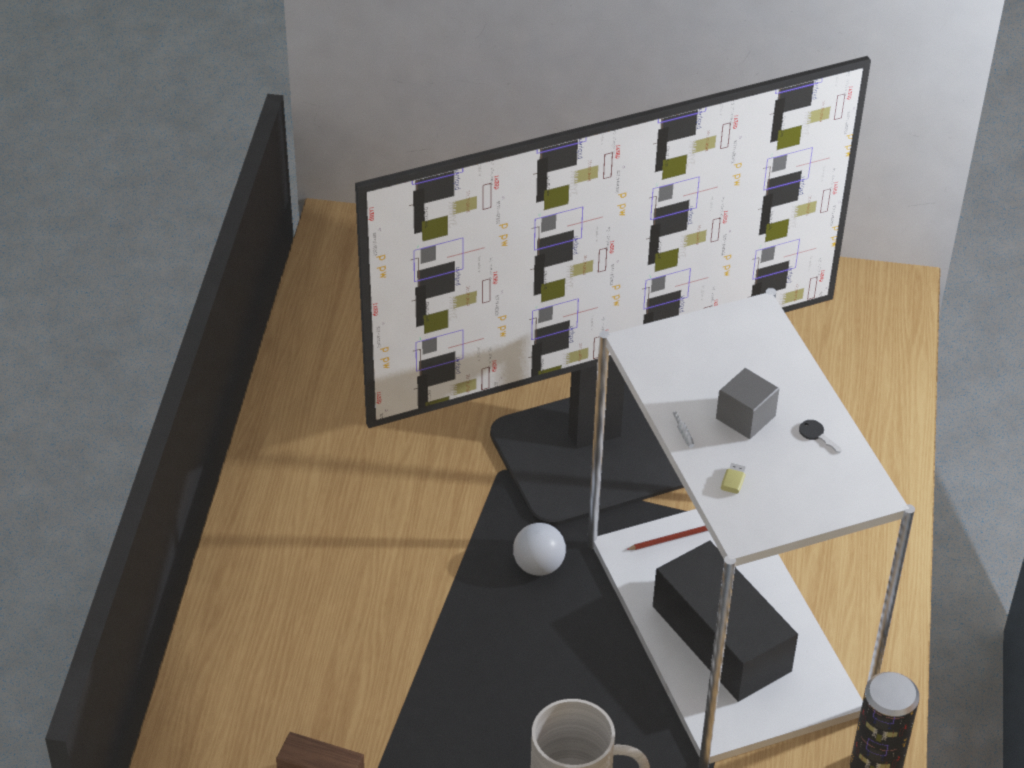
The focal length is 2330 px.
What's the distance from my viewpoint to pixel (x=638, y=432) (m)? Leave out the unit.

2.66

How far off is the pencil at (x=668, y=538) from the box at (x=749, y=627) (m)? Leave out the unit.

0.19

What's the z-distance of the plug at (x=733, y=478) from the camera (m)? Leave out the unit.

2.18

